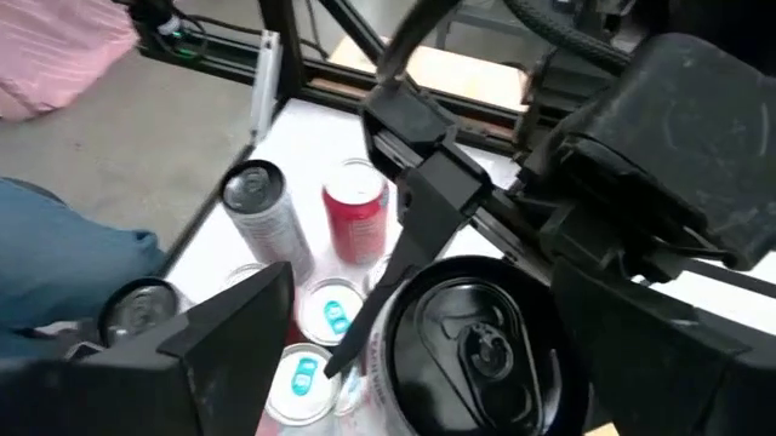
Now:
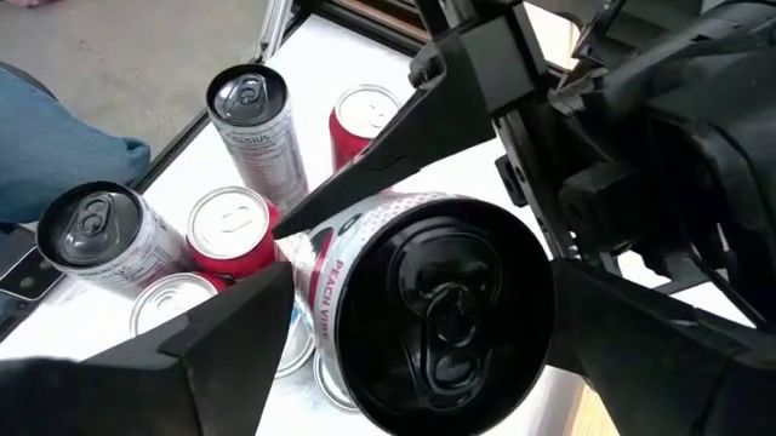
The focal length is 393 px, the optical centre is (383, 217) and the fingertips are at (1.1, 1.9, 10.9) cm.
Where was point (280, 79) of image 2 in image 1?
[277, 169]
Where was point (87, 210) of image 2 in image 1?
[134, 304]
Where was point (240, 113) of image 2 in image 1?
[248, 202]
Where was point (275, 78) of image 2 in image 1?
[273, 169]
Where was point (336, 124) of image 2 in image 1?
[328, 197]
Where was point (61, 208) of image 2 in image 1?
[112, 306]
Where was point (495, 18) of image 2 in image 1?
[433, 153]
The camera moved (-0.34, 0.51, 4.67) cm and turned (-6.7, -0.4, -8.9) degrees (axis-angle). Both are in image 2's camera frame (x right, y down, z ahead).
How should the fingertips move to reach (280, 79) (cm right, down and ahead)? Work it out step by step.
Match in image 1: (277, 169)
Lens distortion: small
Corrected for the turn = (277, 169) rotated by (6.7, 0.4, 8.9) degrees = (290, 106)
Parallax in y = 106 - 79 = 27 px
Pixels from centre = 106 - 217 = -111 px
Depth = (focal length · move down - pixels from centre · move ahead) / parallax = (393 · 0.51 - (-111) · 4.67) / 27 = (200.43 - (-518.37)) / 27 = 718.8 / 27 = 26.6 cm
Right of the camera = (x - centre x) · depth / focal length = (280 - 383) · 26.6 / 393 = -7.0 cm
Down from the camera = (y - centre y) · depth / focal length = (79 - 217) · 26.6 / 393 = -9.3 cm
Offset = (right, down, depth) - fingertips = (-7.0, -9.3, 26.6) - (1.1, 1.9, 10.9) = (-8.1, -11.2, 15.7) cm
Between the fingers? no
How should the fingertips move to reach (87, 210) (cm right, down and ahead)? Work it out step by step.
Match in image 1: (134, 304)
Lens distortion: small
Corrected for the turn = (134, 304) rotated by (6.7, 0.4, 8.9) degrees = (134, 218)
Parallax in x = 134 - 87 = 47 px
Pixels from centre = 134 - 383 = -249 px
Depth = (focal length · move right - pixels from centre · move ahead) / parallax = (393 · (-0.34) - (-249) · 4.67) / 47 = (-133.62 - (-1162.83)) / 47 = 1029.21 / 47 = 21.9 cm
Right of the camera ≈ -16.7 cm
Down from the camera ≈ -0.4 cm
Offset = (right, down, depth) - fingertips = (-16.7, -0.4, 21.9) - (1.1, 1.9, 10.9) = (-17.8, -2.3, 11.0) cm
Between the fingers? no
